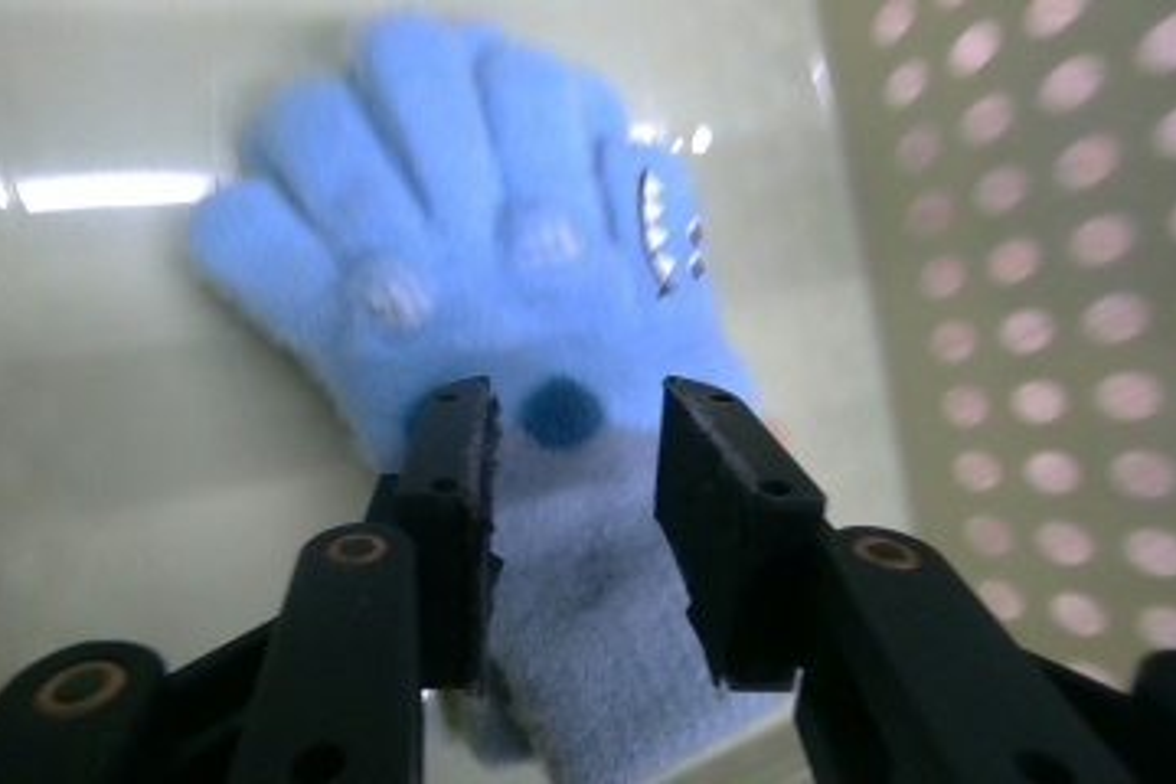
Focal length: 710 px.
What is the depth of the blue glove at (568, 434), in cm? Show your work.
Actual span ≈ 12.5 cm
Endpoints: (352, 63), (741, 729)
Span in pixels = sqrt((741 - 352)^2 + (729 - 63)^2) = 771 px
Distance = focal length * actual span / span in pixels = 710 * 12.5 / 771 = 11.5 cm
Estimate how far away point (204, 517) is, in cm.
12.4
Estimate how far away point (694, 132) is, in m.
0.17
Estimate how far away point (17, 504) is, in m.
0.11
